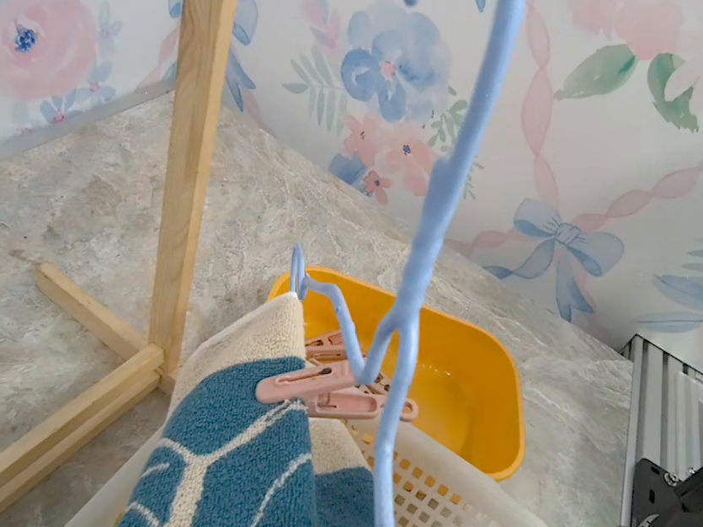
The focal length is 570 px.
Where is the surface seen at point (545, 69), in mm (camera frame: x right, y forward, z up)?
(229, 661, 211)

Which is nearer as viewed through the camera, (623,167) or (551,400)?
(551,400)

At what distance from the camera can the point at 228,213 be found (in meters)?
0.665

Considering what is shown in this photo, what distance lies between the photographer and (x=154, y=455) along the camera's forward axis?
0.231 meters

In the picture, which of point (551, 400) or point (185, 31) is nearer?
point (185, 31)

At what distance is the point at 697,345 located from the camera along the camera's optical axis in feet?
2.407

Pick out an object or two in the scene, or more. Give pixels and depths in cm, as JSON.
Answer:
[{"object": "rack", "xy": [211, 39], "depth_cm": 30.2}]

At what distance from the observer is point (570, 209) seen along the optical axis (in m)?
0.724

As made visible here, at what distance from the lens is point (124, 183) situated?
0.646 meters

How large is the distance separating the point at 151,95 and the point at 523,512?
0.677m

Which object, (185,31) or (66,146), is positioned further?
(66,146)

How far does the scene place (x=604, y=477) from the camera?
0.567m

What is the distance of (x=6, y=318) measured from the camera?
0.480 m

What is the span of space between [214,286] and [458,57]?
39.4 cm

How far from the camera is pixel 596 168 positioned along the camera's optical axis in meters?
0.686

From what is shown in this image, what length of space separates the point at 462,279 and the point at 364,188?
22.0cm

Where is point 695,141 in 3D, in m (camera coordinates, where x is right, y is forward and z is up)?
(0.390, 0.623, 0.129)

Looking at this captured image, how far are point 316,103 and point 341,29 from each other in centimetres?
10.6
